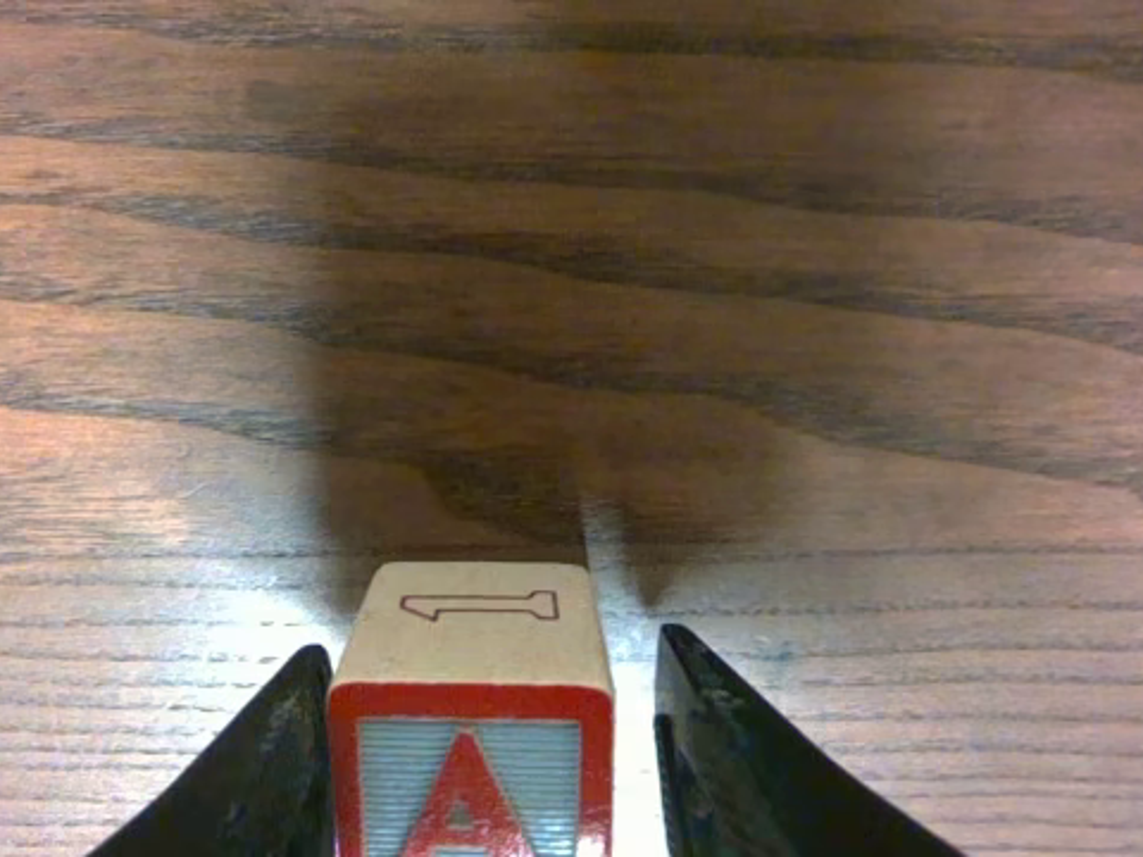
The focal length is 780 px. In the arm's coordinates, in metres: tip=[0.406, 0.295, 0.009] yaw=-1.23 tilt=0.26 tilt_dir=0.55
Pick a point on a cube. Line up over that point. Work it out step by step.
Cube: pixel (470, 691)
Where the gripper would land: (473, 708)
Error right in the picture ≈ 0.001 m
Error up in the picture ≈ 0.010 m
Picture right, in the arm's axes = (cos(yaw), sin(yaw)) = (cos(-1.23), sin(-1.23)) = (0.334, -0.942)
Picture up, in the arm's axes = (-sin(yaw), cos(yaw)) = (0.942, 0.334)
Move = error right × picture right + error up × picture up = 0.001 × (0.334, -0.942) + 0.010 × (0.942, 0.334) = (0.010, 0.002) m
Goal = tip + move = (0.406, 0.295) + (0.010, 0.002) = (0.416, 0.297) m
Length of the move = √(0.010² + 0.002²) = 0.010 m
Lined up already (within 0.02 m)? 0.010 < 0.02, so yes
